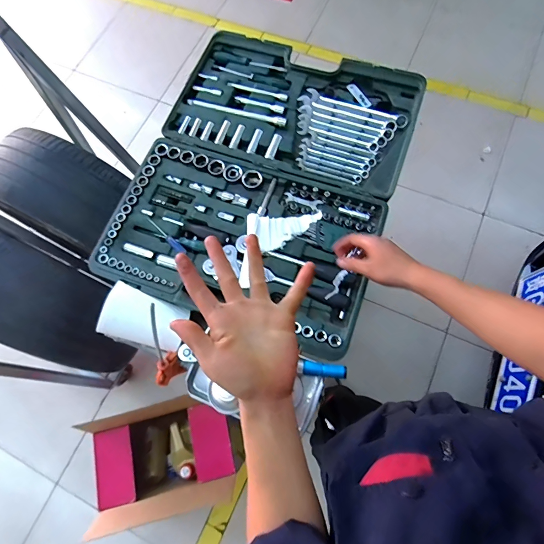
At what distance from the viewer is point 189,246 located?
680mm

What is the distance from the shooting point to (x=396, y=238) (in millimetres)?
1630

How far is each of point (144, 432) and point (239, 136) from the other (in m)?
1.186

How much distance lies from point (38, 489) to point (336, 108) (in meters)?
2.208

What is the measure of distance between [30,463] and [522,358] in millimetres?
1811

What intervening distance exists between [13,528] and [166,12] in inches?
112.03

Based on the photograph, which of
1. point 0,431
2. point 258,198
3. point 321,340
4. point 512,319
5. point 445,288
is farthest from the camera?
point 0,431

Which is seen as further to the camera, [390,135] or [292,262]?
[390,135]

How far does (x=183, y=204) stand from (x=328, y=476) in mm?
564

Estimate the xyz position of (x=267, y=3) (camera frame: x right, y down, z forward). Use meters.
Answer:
(-0.025, -1.601, 2.004)

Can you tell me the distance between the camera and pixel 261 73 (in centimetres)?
81.1

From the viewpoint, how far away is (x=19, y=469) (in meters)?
1.749

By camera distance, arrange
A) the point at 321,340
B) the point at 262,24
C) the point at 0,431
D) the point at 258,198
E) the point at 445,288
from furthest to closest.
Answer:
the point at 262,24
the point at 0,431
the point at 258,198
the point at 321,340
the point at 445,288

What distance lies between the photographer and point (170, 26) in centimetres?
198.7

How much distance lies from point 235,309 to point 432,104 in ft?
6.102

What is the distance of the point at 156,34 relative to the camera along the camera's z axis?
6.702 ft

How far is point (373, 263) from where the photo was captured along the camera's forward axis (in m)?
0.519

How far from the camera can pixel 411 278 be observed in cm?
48.5

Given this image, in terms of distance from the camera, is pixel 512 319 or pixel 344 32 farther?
pixel 344 32

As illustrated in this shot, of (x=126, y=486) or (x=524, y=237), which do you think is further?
(x=524, y=237)

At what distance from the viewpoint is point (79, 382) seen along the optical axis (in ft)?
4.012

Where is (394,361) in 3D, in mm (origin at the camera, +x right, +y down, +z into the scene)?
(645, 473, 1773)

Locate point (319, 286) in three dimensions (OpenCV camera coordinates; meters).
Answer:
(0.092, 0.028, 0.650)
